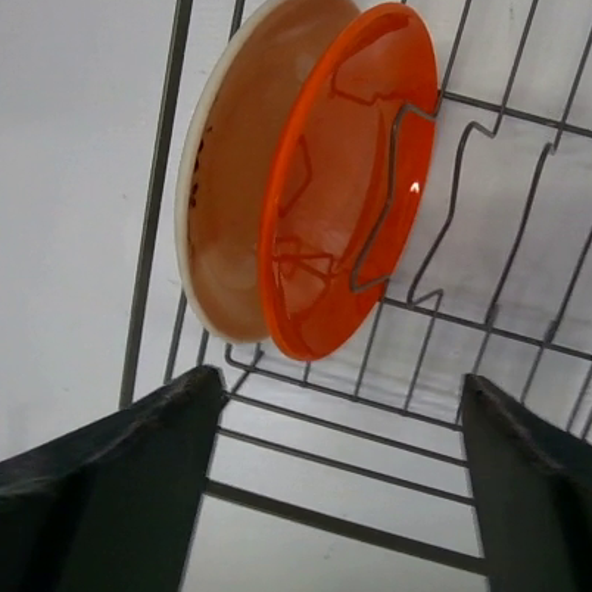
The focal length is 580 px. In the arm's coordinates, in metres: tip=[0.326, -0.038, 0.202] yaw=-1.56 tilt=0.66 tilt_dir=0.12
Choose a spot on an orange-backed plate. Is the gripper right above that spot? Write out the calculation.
Orange-backed plate: at (312, 299)
Where the gripper would land: (375, 285)
Gap right in the picture: about -0.024 m
Gap up in the picture: about 0.001 m
Picture right, in the arm's axes = (cos(yaw), sin(yaw)) = (cos(-1.56), sin(-1.56)) = (0.011, -1.000)
Picture up, in the arm's axes = (-sin(yaw), cos(yaw)) = (1.000, 0.011)
Move = gap right * picture right + gap up * picture up = -0.024 * (0.011, -1.000) + 0.001 * (1.000, 0.011) = (0.001, 0.024) m
Target = tip + move = (0.326, -0.038) + (0.001, 0.024) = (0.327, -0.014) m
Distance to move = sqrt(0.001^2 + 0.024^2) = 0.024 m
Lined up (within 0.02 m)? 0.024 >= 0.02, so no
